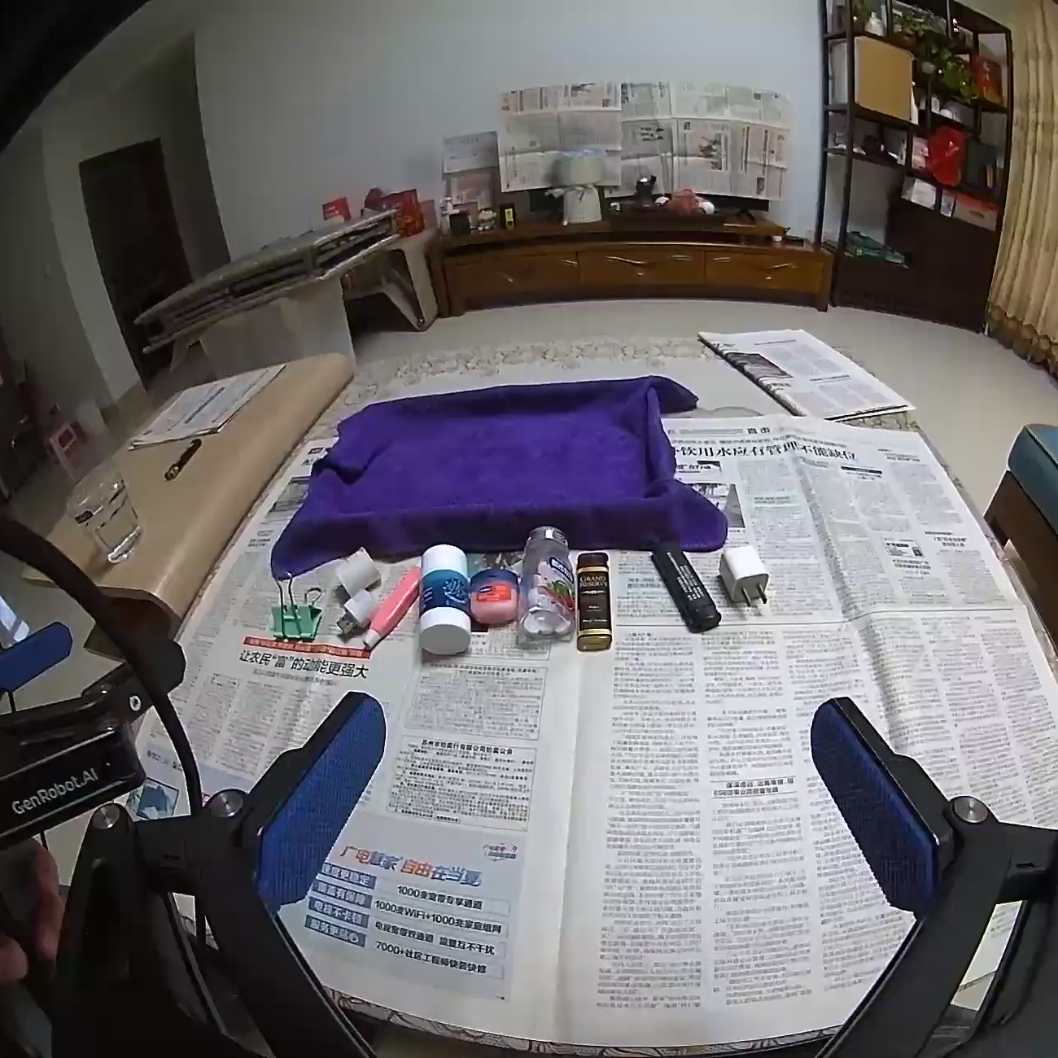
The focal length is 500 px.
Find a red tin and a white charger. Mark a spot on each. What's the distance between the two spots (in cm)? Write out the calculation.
Red tin: at (494, 596), depth ≈ 34.4 cm
White charger: at (745, 575), depth ≈ 33.6 cm
Offset in the image plane ≈ 17.4 cm
Depth offset = 34.4 - 33.6 = 0.8 cm
Total distance = √(offset in the image plane² + depth offset²) = √(17.4² + 0.8²) = 17.4 cm
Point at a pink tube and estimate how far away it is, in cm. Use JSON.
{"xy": [392, 605], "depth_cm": 35.1}
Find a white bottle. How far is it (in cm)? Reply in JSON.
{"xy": [443, 598], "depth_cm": 32.4}
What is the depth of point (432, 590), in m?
0.329
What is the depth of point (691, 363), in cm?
63.2
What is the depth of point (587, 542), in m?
0.391
